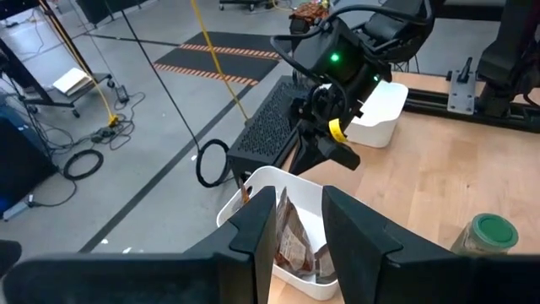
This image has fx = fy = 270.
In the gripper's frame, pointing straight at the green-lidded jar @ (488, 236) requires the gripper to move down.
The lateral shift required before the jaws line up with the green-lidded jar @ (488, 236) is 9.4 in right.
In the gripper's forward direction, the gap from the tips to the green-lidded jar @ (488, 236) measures 6.5 in.
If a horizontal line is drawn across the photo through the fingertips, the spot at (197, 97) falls above it.
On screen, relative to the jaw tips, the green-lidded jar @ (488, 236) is lower.
